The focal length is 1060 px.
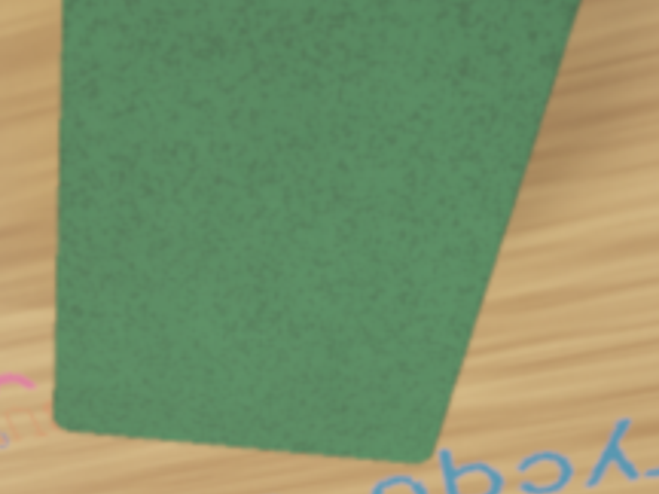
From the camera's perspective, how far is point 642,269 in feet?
0.688

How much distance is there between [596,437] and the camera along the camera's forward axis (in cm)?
23.4

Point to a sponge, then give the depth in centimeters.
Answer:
[300,93], 14.1 centimeters

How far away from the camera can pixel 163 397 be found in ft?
0.555

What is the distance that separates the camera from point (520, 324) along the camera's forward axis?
0.706 ft
